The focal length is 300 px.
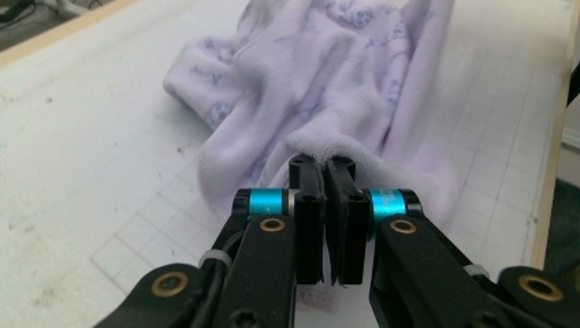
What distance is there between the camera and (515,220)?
0.683 ft

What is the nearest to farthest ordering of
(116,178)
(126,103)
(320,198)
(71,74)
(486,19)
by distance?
(320,198) < (116,178) < (126,103) < (71,74) < (486,19)

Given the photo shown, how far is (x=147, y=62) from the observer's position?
1.059ft

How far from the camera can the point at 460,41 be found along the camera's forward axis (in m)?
0.346

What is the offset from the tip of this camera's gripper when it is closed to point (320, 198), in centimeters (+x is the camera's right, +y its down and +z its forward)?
(-0.1, 0.2, -3.2)

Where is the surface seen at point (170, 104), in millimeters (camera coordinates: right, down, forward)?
(-114, -57, 281)

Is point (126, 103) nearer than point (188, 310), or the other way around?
point (188, 310)

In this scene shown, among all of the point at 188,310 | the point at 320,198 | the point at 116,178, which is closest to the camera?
the point at 188,310

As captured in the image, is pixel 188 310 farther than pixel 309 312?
No

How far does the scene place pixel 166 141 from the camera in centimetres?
25.3

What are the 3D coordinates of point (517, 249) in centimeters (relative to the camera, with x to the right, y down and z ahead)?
(15.1, 5.7, 19.6)

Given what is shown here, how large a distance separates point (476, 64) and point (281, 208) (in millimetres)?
333

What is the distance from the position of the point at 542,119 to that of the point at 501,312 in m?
0.302

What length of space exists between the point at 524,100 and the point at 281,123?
0.834ft

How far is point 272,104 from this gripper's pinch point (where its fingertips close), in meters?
0.082

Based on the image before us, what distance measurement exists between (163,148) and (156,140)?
1.2cm

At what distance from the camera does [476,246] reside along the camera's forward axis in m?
0.197

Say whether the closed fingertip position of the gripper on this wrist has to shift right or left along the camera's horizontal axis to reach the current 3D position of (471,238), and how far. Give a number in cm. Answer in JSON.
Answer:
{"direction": "right", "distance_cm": 11.3}

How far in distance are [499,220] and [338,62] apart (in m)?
0.159

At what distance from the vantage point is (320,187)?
0.090 metres

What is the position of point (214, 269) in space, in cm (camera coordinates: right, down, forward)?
(-1.6, 2.2, 6.1)

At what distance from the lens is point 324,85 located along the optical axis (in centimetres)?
19.2

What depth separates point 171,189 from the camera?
0.224 m

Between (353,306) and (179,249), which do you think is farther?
(179,249)

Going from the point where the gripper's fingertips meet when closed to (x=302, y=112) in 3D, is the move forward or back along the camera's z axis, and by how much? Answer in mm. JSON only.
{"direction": "forward", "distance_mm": 74}

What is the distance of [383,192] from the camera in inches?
3.36

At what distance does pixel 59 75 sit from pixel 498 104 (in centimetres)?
44.2
